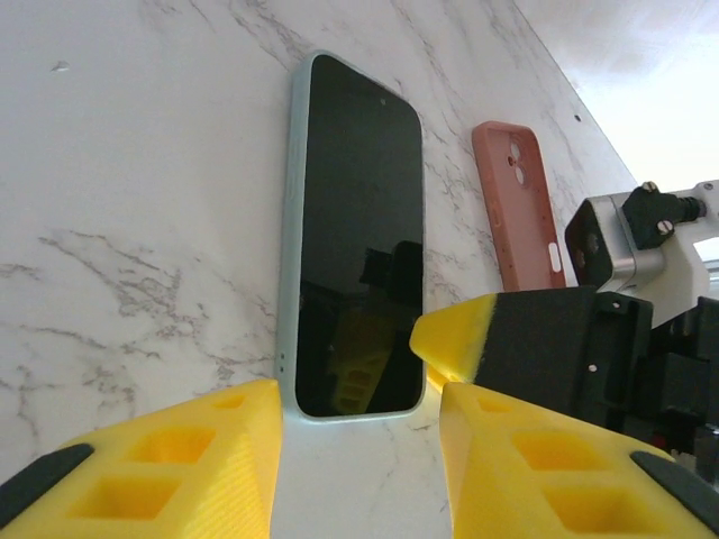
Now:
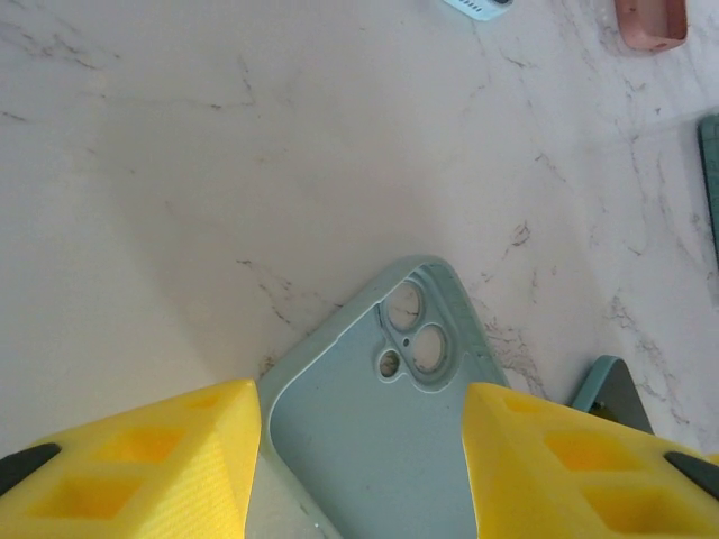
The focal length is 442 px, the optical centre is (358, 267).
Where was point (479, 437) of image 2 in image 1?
on the gripper
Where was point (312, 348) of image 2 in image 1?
out of view
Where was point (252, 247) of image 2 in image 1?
out of view
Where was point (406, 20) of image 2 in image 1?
[320, 454]
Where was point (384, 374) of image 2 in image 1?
out of view
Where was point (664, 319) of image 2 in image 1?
out of view
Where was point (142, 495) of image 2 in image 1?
on the gripper
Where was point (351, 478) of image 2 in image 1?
out of view
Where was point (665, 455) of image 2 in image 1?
on the gripper
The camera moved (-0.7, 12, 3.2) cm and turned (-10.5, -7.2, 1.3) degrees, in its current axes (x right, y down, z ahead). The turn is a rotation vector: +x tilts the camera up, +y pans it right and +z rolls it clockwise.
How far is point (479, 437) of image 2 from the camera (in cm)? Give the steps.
In image 1: it moves with the camera, so can't triangulate
Estimated depth ≈ 8.2 cm
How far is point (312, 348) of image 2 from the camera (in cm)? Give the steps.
In image 1: out of view, so can't triangulate
Estimated depth ≈ 11.1 cm
